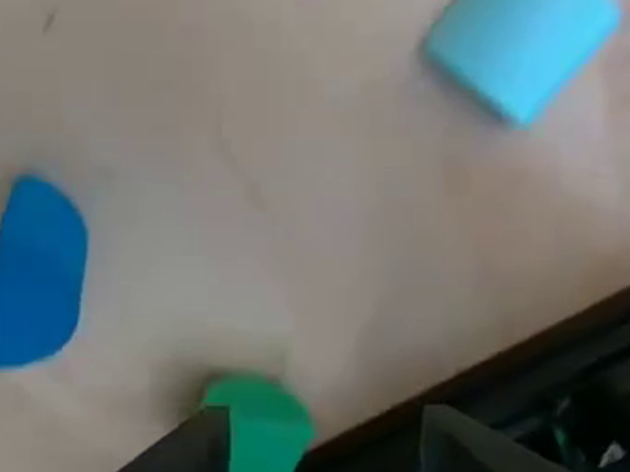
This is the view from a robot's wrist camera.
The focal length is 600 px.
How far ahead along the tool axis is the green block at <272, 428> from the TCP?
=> 71 millimetres
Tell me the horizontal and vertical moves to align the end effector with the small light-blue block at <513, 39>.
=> 43 millimetres to the right, then 69 millimetres up
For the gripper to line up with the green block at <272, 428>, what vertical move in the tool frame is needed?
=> 42 millimetres down
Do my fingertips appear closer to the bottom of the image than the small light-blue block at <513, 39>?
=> yes
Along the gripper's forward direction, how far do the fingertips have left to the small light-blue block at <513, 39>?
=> 48 millimetres
